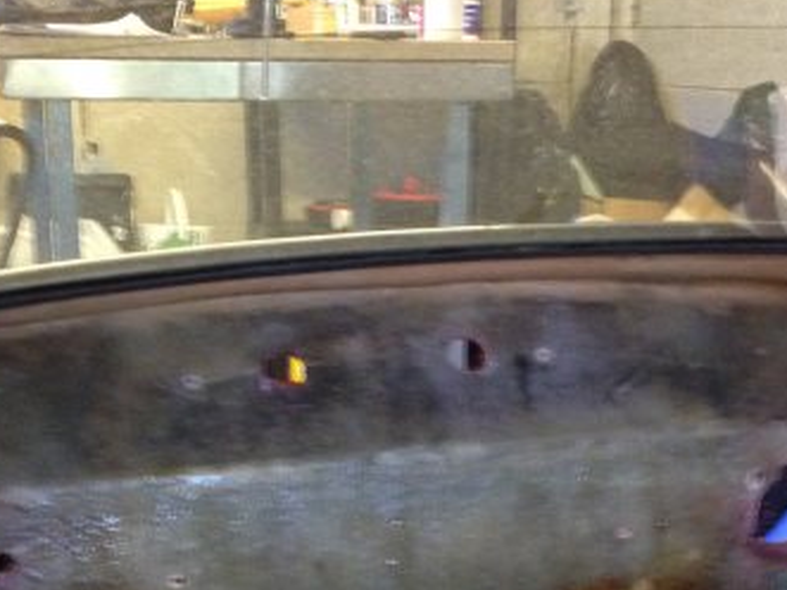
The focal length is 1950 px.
the metal table leg at (53, 179) real width ... 0.09 meters
physical length of the workbench at (255, 89) ... 1.13 meters
sensor-to-workbench at (255, 89) distance ... 4.37 meters
